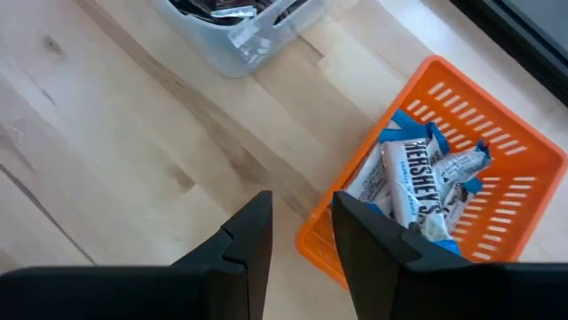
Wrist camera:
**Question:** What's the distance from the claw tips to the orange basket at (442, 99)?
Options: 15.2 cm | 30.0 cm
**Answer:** 15.2 cm

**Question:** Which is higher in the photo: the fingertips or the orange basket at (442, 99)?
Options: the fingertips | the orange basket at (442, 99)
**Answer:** the orange basket at (442, 99)

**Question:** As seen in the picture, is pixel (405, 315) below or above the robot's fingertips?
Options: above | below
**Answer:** below

